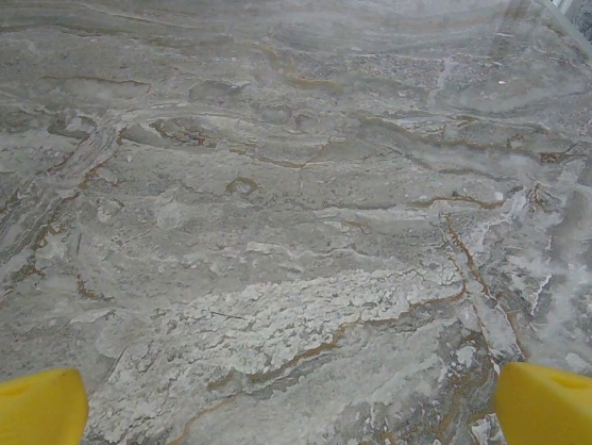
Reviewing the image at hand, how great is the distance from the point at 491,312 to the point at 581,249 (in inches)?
2.25

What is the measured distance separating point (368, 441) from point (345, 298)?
5.2cm

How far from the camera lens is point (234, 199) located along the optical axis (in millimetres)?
195

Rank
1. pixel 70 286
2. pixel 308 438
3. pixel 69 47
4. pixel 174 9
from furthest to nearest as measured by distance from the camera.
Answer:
1. pixel 174 9
2. pixel 69 47
3. pixel 70 286
4. pixel 308 438

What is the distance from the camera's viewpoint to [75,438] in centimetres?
8.9

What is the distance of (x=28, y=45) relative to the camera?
0.886 feet

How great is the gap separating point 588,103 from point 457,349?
0.614 feet

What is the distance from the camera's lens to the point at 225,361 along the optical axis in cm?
14.9

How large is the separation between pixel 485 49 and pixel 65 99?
26.7cm

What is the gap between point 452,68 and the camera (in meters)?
0.27

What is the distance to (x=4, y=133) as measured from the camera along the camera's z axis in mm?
218

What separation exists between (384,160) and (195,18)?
183 mm

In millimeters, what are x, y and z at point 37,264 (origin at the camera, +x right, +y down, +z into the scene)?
(-108, 18, 170)

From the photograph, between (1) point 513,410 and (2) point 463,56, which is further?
(2) point 463,56

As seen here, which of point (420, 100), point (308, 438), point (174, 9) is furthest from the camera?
point (174, 9)

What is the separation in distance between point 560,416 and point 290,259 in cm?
11.5

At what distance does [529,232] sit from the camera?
0.617 ft

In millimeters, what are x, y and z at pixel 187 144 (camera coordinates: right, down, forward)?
(-57, -41, 217)

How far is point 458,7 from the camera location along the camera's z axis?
315mm

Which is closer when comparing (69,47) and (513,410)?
(513,410)

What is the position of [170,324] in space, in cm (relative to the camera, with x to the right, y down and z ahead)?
(-4.8, 3.9, 15.7)

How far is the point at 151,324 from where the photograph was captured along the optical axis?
0.16 meters

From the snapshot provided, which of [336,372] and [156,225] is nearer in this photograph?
[336,372]
